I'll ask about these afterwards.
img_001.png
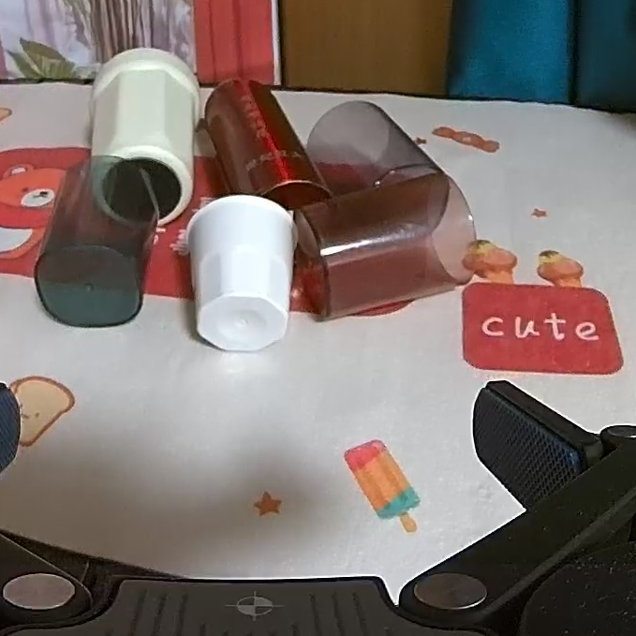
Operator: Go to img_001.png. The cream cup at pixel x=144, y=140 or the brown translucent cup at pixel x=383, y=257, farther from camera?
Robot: cream cup
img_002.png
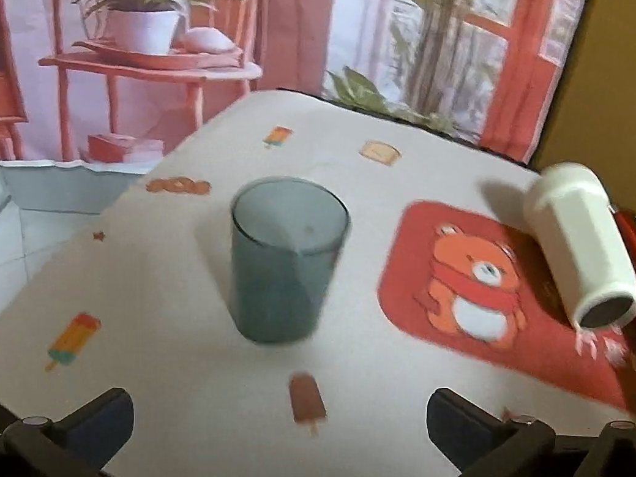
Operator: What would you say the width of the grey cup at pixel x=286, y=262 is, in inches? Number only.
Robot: 2.4
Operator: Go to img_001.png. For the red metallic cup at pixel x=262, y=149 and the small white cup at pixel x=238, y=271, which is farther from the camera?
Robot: red metallic cup
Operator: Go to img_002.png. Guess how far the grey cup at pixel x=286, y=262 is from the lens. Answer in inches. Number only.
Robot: 9.7
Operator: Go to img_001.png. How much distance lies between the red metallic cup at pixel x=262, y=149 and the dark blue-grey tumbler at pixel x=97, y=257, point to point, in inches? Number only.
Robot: 5.6
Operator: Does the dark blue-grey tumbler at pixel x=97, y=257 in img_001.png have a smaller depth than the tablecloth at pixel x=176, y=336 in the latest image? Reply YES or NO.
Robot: NO.
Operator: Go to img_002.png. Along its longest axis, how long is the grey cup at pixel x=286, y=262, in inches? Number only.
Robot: 4.3
